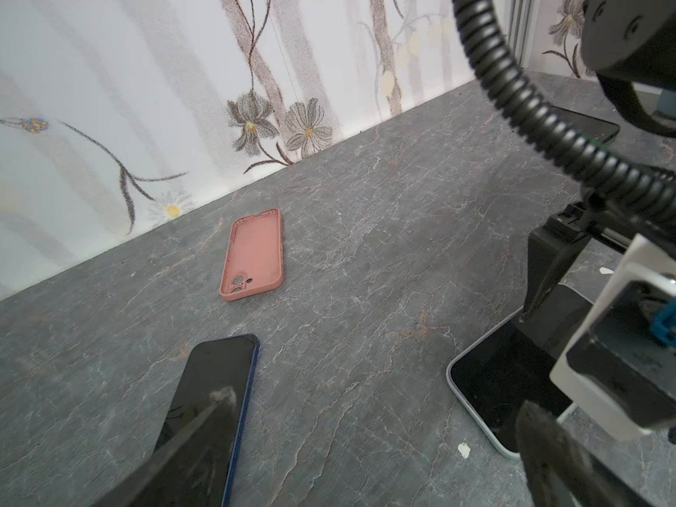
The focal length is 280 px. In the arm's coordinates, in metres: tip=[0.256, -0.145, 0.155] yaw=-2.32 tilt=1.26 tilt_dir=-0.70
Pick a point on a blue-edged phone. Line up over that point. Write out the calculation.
Blue-edged phone: pixel (218, 364)
Spot straight below the gripper: (406, 489)
Offset right in the image ≈ -0.176 m
Offset up in the image ≈ 0.096 m
Image right, in the arm's axes = (cos(yaw), sin(yaw)) = (cos(-2.32), sin(-2.32)) = (-0.681, -0.732)
Image up, in the arm's axes = (-sin(yaw), cos(yaw)) = (0.732, -0.681)
Move = offset right × image right + offset up × image up = -0.176 × (-0.681, -0.732) + 0.096 × (0.732, -0.681) = (0.190, 0.063) m
Target = tip + move = (0.256, -0.145) + (0.190, 0.063) = (0.446, -0.082) m
Distance to move = √(0.190² + 0.063²) = 0.200 m
Lined up before the move (within 0.02 m)? 0.200 ≥ 0.02, so no
